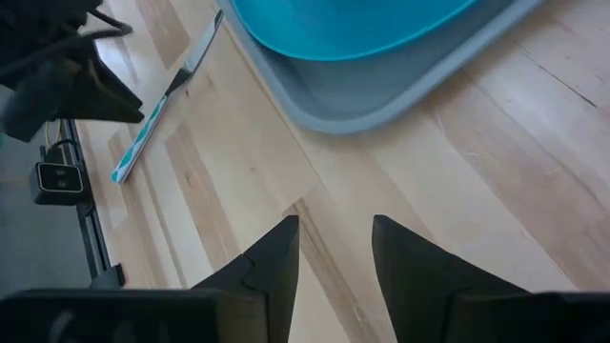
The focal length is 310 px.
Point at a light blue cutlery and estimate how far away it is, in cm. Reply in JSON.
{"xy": [183, 76], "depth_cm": 34.3}
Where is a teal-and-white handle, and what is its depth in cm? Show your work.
Position in the image: (128, 161)
Edges: (114, 182), (167, 100)
Apparent size = sqrt((167 - 114)^2 + (182 - 100)^2) = 98 px
Physical size ≈ 12.0 cm
Depth = focal length * physical size / apparent size = 310 * 12.0 / 98 = 38.0 cm
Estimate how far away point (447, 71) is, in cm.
18.8
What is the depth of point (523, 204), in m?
0.178
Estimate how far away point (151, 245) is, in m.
0.332
